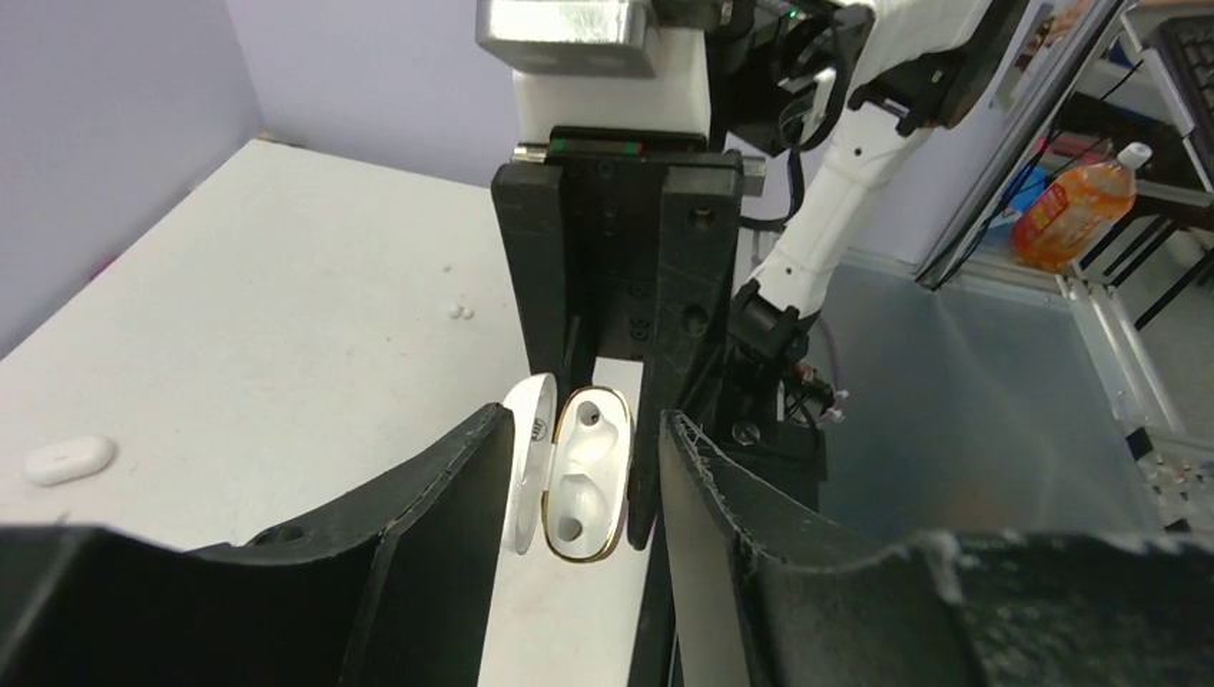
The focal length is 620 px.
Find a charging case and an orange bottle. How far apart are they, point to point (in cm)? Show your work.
Charging case: at (570, 465), depth ≈ 18.6 cm
Orange bottle: at (1085, 201), depth ≈ 89.1 cm
Offset in the image plane ≈ 75.6 cm
Depth offset = 89.1 − 18.6 = 70.5 cm
Total distance = √(offset in the image plane² + depth offset²) = √(75.6² + 70.5²) = 103.4 cm
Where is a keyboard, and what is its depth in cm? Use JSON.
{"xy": [1181, 42], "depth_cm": 50.4}
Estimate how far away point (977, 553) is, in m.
0.033
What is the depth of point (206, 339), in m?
0.687
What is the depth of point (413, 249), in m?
0.817
